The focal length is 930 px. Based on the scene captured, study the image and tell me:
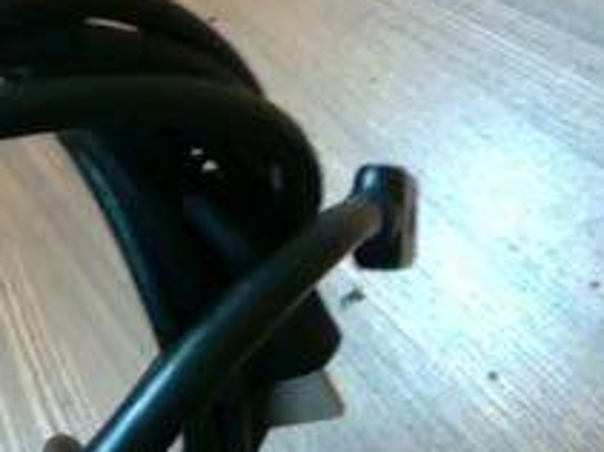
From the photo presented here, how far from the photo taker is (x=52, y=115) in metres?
0.093

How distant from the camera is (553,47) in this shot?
405 mm

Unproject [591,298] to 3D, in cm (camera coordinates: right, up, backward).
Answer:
(9.9, -2.5, -34.1)

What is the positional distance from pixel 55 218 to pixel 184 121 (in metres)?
0.404

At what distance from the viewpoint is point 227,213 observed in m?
0.116

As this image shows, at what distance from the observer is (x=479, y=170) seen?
1.275ft

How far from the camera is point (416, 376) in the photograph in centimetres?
35.4

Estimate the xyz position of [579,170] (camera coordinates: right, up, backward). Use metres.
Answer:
(0.103, 0.022, -0.370)

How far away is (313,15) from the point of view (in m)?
0.479

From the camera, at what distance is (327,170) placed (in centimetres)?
42.4

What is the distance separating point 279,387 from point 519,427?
21.3 centimetres

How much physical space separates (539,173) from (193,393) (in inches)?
11.84

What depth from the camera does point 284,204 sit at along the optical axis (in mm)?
117

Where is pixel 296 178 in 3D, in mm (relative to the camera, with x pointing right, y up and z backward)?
(-1, 6, -116)

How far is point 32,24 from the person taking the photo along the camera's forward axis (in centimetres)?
9.6
